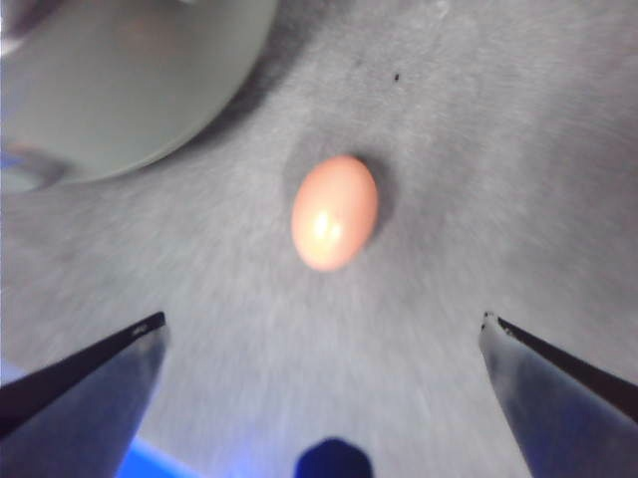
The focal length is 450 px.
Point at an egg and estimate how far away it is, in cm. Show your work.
Pixel: (335, 212)
Edges: (334, 156), (334, 269)
Apparent size = 269 − 156 = 113 px
Real size ≈ 5.8 cm
Distance = focal length × real size / apparent size = 450 × 5.8 / 113 = 23.1 cm
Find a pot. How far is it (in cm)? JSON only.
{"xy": [119, 80], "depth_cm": 18.3}
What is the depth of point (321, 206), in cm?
22.4
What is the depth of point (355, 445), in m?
0.245
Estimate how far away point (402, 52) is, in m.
0.260
